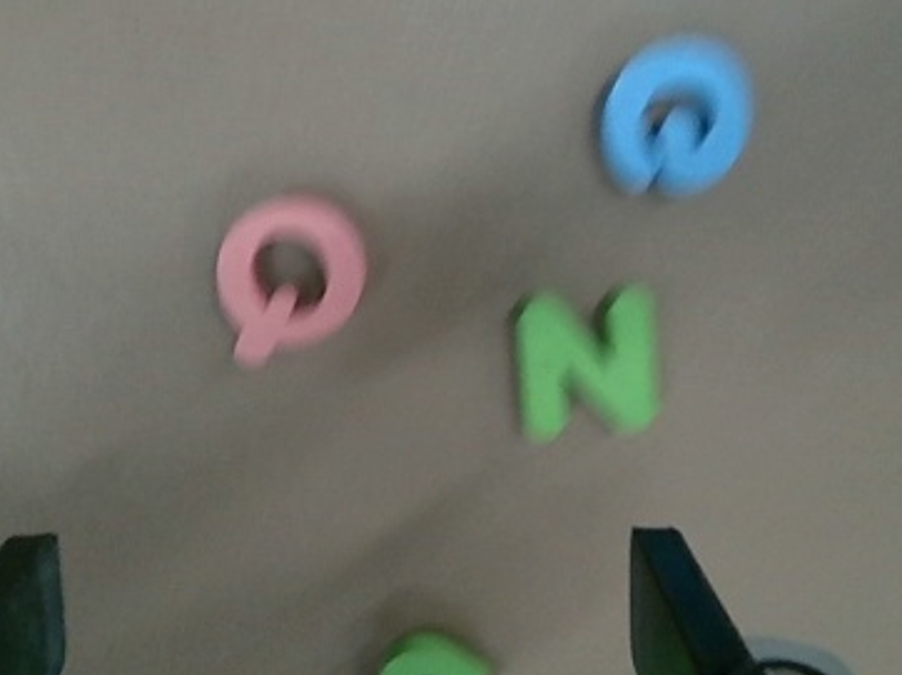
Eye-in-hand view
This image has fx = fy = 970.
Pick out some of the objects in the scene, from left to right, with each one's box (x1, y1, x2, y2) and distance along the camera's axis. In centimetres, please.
1. pink letter Q: [217, 197, 366, 369], 21.6 cm
2. green letter N: [513, 284, 660, 443], 21.7 cm

